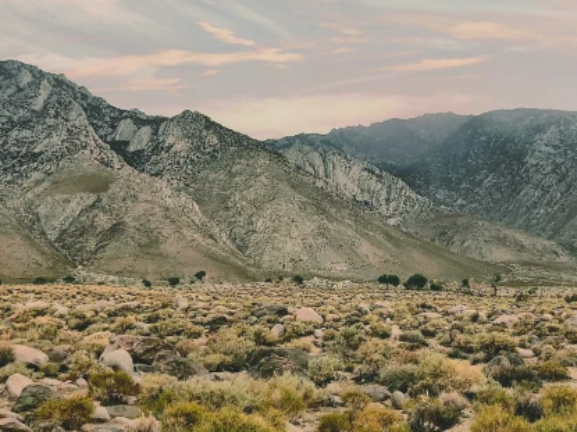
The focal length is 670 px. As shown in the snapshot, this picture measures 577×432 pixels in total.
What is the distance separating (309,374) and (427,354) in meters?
3.72

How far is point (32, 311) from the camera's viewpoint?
35.1m

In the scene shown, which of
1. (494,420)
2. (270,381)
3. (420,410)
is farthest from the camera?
(270,381)

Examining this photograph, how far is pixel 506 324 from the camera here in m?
35.1

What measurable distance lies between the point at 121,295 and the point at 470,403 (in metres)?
43.7

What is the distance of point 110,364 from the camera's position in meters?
19.9

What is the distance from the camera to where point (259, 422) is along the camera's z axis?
1119 centimetres

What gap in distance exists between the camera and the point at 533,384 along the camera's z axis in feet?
60.2

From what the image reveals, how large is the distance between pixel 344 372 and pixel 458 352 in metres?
6.16

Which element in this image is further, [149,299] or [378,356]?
[149,299]

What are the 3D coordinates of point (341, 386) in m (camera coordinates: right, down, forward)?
(1.39, 4.36, 17.38)

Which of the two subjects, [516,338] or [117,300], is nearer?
[516,338]

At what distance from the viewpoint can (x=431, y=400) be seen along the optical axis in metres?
15.0

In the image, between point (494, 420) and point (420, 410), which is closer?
point (494, 420)

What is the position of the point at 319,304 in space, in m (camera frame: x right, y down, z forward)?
(2.24, 6.23, 47.57)

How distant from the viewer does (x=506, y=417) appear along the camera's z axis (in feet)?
38.8

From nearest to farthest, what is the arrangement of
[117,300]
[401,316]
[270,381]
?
[270,381]
[401,316]
[117,300]

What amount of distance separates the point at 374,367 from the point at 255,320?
46.8 ft

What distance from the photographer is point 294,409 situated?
14.8m

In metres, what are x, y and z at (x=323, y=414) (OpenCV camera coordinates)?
(0.80, 4.38, 15.11)

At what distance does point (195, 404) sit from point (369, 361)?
9.89 meters

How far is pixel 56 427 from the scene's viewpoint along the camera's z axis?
1365 cm

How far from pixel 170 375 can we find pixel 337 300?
1414 inches
